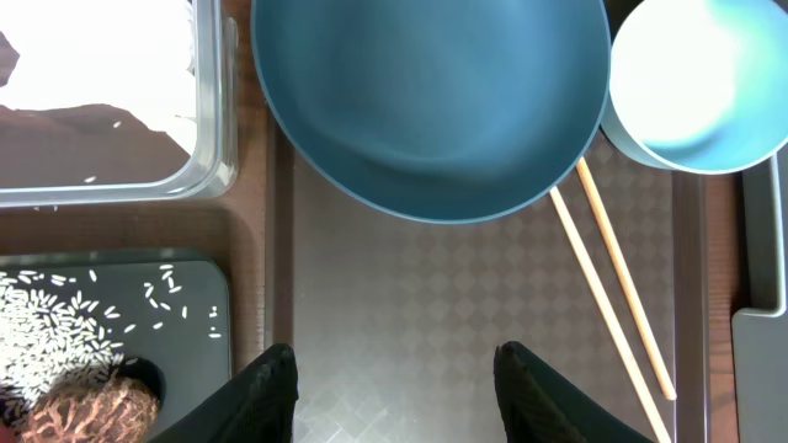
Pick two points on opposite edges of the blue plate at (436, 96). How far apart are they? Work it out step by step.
Actual size ~ 18.6 cm
Edge pixels: (273, 111), (601, 111)
Size in the image = 601 - 273 = 328 px
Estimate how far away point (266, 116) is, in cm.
24.3
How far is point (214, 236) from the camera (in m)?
0.236
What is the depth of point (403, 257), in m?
0.255
